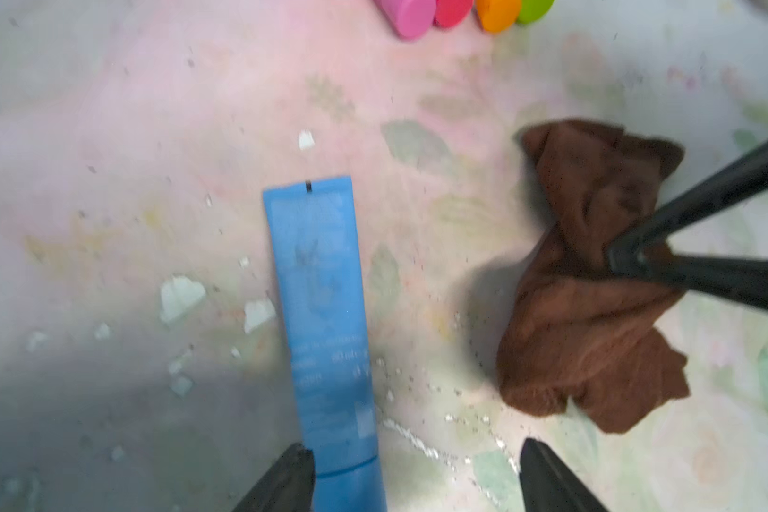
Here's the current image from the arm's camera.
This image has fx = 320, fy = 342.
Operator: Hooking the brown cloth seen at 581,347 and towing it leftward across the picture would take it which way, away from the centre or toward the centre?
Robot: Toward the centre.
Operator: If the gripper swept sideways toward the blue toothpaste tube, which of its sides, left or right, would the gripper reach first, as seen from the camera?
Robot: Right.
